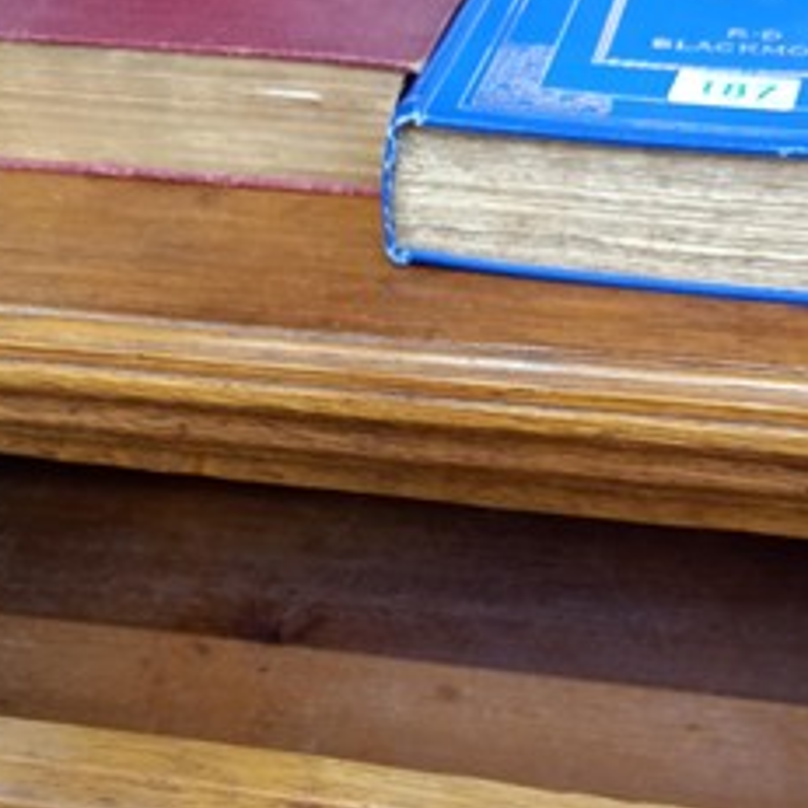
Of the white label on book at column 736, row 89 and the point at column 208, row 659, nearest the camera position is the white label on book at column 736, row 89.
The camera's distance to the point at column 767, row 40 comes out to 567 millimetres.
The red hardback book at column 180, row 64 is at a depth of 577 millimetres.
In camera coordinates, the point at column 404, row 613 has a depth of 697 millimetres.
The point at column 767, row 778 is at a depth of 643 millimetres.
